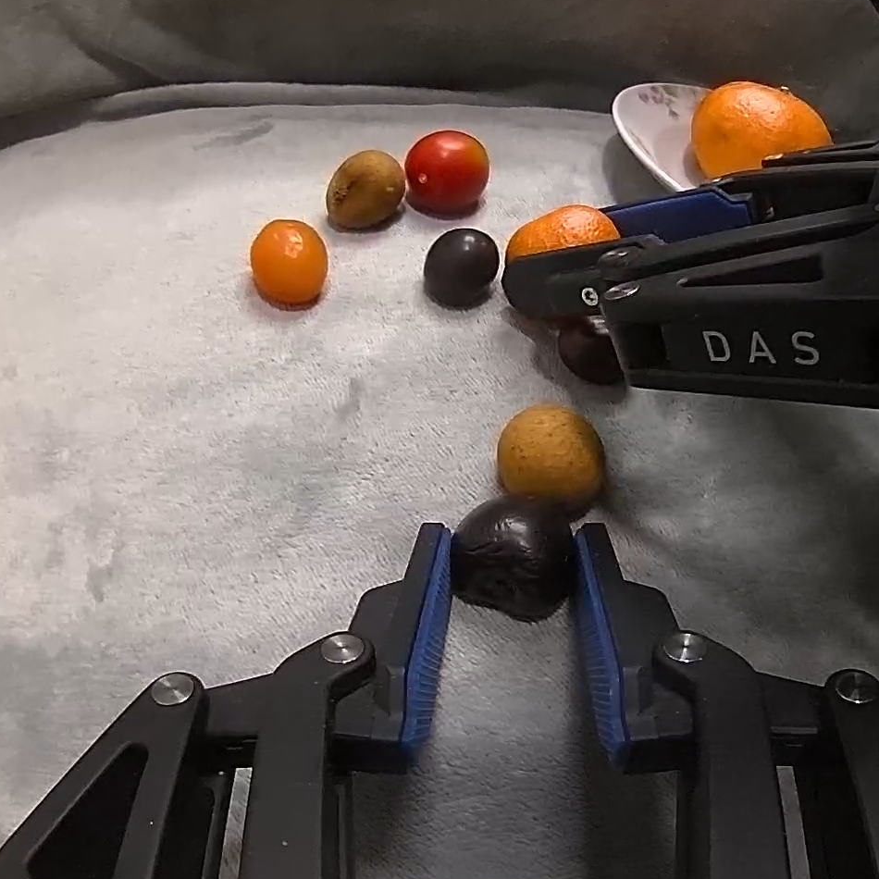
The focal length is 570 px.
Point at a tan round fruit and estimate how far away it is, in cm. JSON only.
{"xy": [550, 452], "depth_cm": 12.8}
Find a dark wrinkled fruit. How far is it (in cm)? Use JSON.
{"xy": [512, 559], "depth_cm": 11.2}
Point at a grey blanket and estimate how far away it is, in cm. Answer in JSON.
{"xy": [137, 427], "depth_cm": 12.8}
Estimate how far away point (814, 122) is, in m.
0.215
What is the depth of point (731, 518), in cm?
14.4
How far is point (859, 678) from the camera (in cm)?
6.7
